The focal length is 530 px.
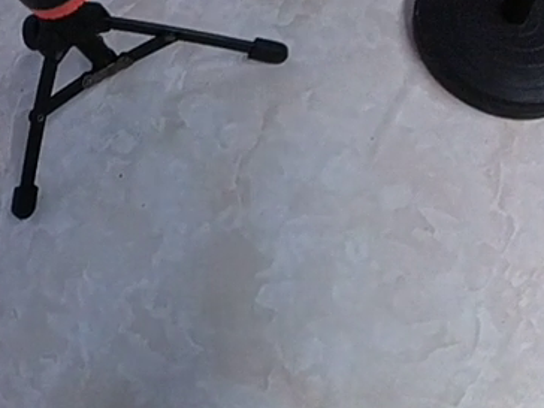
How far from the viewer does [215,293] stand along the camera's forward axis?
277 mm

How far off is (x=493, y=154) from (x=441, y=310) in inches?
3.48

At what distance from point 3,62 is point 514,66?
1.135 ft

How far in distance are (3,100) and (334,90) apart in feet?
0.762

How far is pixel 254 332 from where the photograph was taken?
0.878 ft

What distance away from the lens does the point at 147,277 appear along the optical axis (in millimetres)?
287

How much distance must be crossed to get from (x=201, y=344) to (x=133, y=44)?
0.650 ft

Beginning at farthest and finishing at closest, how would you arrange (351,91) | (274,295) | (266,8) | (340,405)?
(266,8) → (351,91) → (274,295) → (340,405)

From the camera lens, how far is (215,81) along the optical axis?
0.311 metres

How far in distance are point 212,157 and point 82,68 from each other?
121 millimetres

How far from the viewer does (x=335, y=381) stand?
254mm

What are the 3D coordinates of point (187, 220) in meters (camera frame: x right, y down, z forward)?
(-0.047, 0.009, 0.291)

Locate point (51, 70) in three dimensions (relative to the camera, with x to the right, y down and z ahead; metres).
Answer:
(-0.122, -0.076, 0.272)

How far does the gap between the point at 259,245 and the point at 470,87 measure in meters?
0.143

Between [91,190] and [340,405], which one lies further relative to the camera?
[91,190]

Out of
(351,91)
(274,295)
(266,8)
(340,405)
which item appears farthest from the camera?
(266,8)

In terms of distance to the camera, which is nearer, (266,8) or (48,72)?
(48,72)

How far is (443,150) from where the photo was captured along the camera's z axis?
0.275m

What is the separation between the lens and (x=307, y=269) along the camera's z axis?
0.271 m

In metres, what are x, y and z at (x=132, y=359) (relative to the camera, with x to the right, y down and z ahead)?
(-0.077, 0.085, 0.276)

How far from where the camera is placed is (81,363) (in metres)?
0.280

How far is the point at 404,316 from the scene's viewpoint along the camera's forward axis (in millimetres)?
256

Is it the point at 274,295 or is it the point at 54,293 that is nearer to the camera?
the point at 274,295
